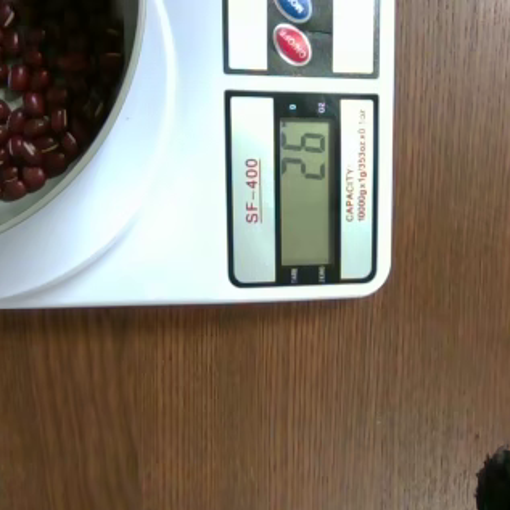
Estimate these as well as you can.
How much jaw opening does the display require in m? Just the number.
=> 0.018
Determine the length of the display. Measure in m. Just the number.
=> 0.052
